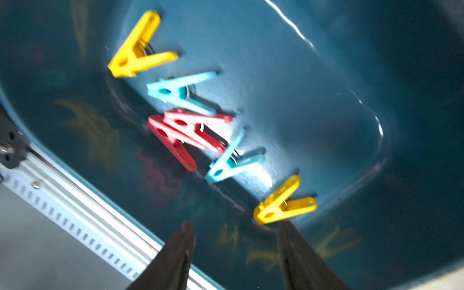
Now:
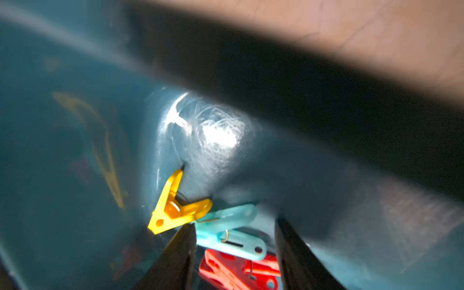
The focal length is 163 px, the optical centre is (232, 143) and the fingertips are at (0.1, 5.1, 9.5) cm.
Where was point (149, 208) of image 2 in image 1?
[112, 52]
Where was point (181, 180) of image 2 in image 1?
[155, 28]
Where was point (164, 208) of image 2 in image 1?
[131, 48]
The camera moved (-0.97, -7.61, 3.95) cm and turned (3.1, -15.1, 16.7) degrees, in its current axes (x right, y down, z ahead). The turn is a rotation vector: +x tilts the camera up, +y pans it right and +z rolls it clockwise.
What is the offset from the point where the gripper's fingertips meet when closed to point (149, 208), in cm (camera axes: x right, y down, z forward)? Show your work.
Same point in image 1: (112, 52)
Lens distortion: small, but non-square pixels can throw off triangulation
Depth ≈ 11.7 cm
Right of the camera ≈ -6.0 cm
Down from the camera ≈ 4.4 cm
Offset = (right, down, depth) - fingertips = (-6.0, 4.4, 11.7) - (0.1, 5.1, 9.5) = (-6.1, -0.7, 2.2) cm
Between the fingers? no
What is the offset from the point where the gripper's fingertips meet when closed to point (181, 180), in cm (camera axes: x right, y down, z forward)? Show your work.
Same point in image 1: (155, 28)
Lens distortion: small, but non-square pixels can throw off triangulation
Depth ≈ 10.5 cm
Right of the camera ≈ -3.3 cm
Down from the camera ≈ 2.2 cm
Offset = (right, down, depth) - fingertips = (-3.3, 2.2, 10.5) - (0.1, 5.1, 9.5) = (-3.4, -2.9, 1.0) cm
Between the fingers? no
